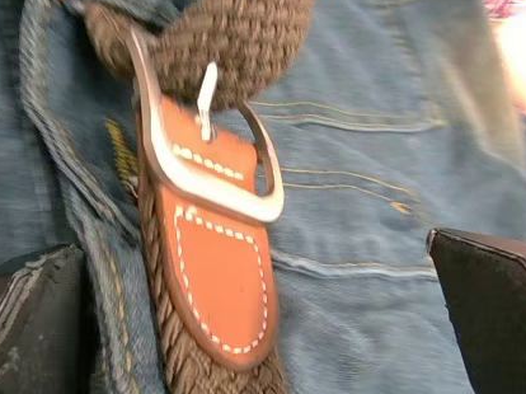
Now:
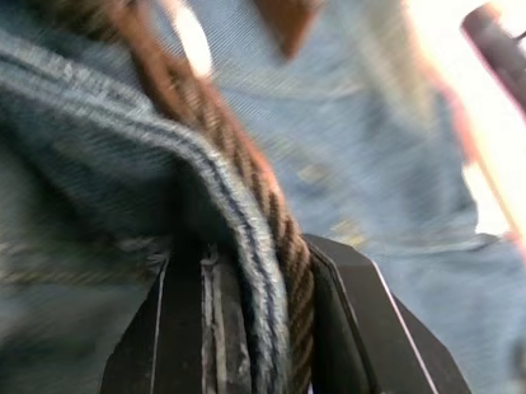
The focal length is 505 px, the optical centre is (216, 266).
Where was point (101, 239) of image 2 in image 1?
hidden
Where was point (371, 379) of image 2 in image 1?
on the gripper
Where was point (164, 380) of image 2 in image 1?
on the gripper
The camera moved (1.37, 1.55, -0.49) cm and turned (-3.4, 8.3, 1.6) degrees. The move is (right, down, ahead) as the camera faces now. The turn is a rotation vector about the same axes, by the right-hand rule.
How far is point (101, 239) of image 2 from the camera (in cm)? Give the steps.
Same point in image 1: hidden, so can't triangulate
Depth by eye ≈ 11.2 cm
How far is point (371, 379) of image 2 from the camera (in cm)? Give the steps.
Same point in image 1: it moves with the camera, so can't triangulate
Depth by eye ≈ 5.9 cm
